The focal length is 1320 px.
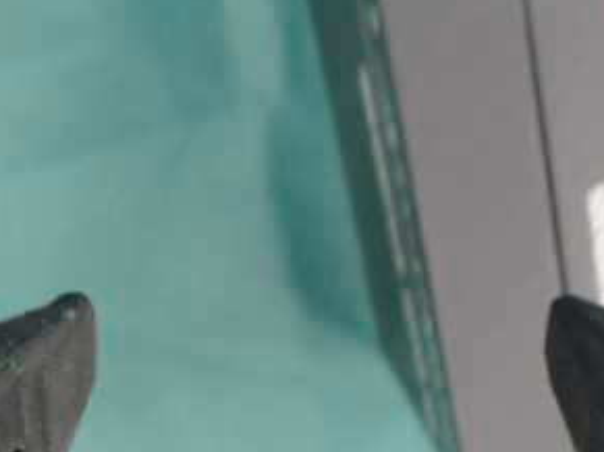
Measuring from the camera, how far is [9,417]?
0.14 metres

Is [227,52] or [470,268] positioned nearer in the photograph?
[470,268]

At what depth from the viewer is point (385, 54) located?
29.0 centimetres

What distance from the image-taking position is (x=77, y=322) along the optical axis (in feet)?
0.53

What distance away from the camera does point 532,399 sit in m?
0.33

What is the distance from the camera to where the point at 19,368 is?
0.14 meters

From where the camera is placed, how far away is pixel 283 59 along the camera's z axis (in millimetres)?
373

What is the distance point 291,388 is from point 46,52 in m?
0.13

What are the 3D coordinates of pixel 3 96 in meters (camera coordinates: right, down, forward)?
(-0.079, -0.034, 0.356)

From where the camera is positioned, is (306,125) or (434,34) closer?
(434,34)

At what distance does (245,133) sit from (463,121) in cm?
9.8

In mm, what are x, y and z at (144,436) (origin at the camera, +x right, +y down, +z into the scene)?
(-48, 64, 408)

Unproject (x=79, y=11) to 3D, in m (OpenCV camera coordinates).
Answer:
(-0.057, -0.056, 0.351)

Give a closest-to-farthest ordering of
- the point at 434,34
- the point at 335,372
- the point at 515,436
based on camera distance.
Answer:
the point at 434,34 < the point at 515,436 < the point at 335,372

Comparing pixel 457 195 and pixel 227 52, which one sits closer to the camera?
pixel 457 195

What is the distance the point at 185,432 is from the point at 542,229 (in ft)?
0.49

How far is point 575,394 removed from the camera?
6.09 inches

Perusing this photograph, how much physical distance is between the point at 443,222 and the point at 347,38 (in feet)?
0.18

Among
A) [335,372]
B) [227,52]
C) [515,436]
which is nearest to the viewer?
[515,436]

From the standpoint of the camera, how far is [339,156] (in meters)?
0.39

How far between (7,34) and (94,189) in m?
0.05

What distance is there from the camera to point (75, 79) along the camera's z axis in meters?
0.36

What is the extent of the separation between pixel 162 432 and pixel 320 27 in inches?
5.30
